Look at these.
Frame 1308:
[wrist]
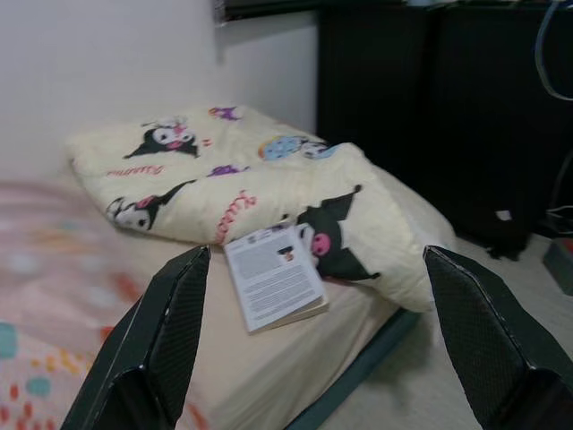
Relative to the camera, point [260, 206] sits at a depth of 775 mm.
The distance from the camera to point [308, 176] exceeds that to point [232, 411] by 259 mm.
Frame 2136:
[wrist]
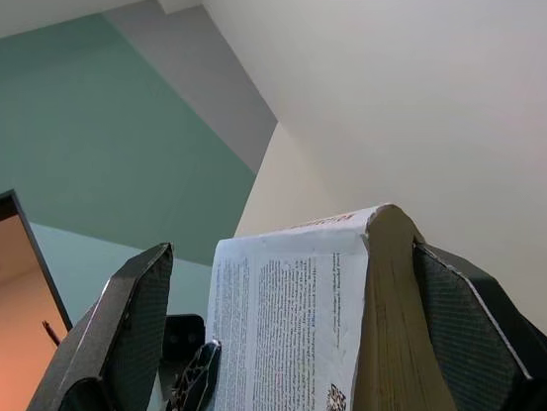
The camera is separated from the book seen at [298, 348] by 140 mm.
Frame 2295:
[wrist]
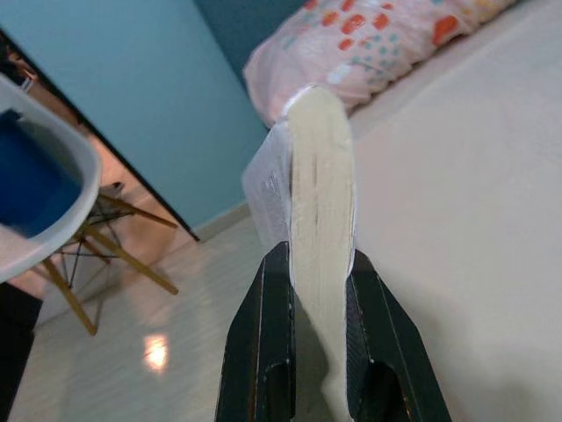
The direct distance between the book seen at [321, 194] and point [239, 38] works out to 920 mm.
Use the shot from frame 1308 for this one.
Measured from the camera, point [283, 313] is 644 mm away.
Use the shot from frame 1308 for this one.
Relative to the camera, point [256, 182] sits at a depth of 814 mm.
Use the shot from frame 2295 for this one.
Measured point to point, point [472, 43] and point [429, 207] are 403 mm apart.
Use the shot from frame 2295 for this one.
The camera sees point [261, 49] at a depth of 884 mm.
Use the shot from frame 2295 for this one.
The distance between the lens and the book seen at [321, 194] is 88 mm.
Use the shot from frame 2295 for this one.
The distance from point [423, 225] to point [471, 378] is 189 mm.
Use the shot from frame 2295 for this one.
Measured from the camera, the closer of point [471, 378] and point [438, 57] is point [471, 378].
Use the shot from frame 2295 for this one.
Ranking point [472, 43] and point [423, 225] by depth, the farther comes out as point [472, 43].
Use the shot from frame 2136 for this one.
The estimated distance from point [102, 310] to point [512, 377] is 73 mm.
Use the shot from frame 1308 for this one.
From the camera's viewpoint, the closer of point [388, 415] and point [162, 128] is point [388, 415].
